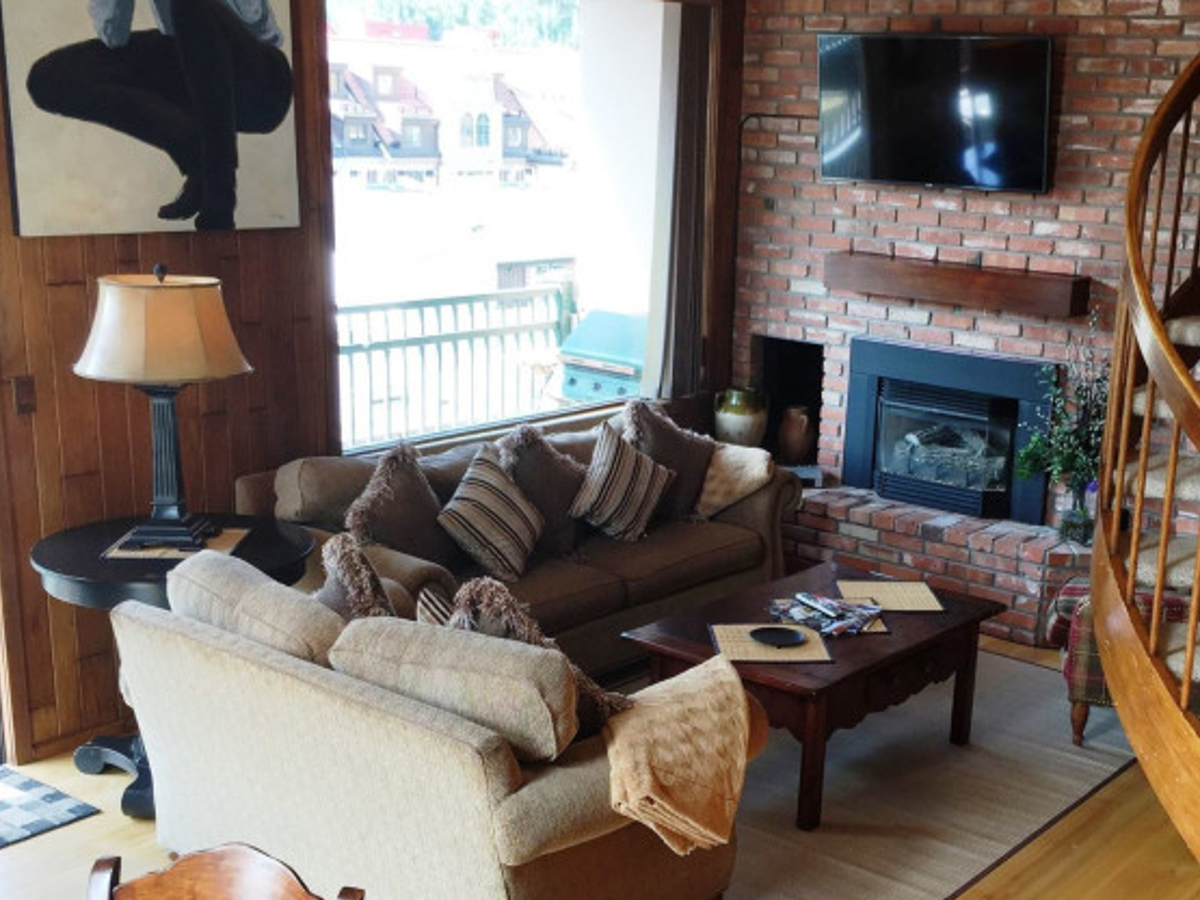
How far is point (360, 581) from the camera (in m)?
3.78
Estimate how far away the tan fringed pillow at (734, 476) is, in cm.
619.1
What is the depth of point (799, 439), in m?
7.24
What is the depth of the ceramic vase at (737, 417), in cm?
707.8
